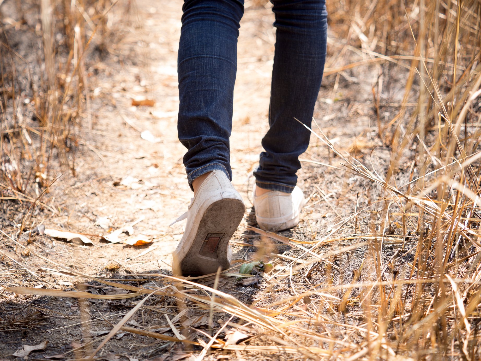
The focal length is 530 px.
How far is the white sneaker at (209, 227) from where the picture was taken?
approx. 37.6 inches
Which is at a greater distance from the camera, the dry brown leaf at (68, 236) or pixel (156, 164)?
pixel (156, 164)
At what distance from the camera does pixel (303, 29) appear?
approx. 42.7 inches
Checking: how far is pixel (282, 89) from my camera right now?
approx. 44.6 inches
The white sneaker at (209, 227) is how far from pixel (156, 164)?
approx. 30.1 inches
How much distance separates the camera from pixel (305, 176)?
approx. 60.0 inches
